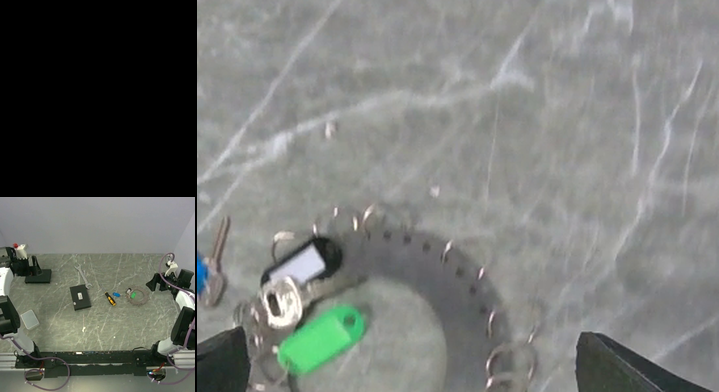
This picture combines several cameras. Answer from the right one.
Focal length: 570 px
[request] Width across the green key near [319, 338], please.
[reply] Around 2 cm.
[request] how long the green key near [319, 338] in real life
[reply] Around 5 cm.
[request] Work out how far the green key near [319, 338] is from the camera's viewpoint.
[reply] Around 29 cm.
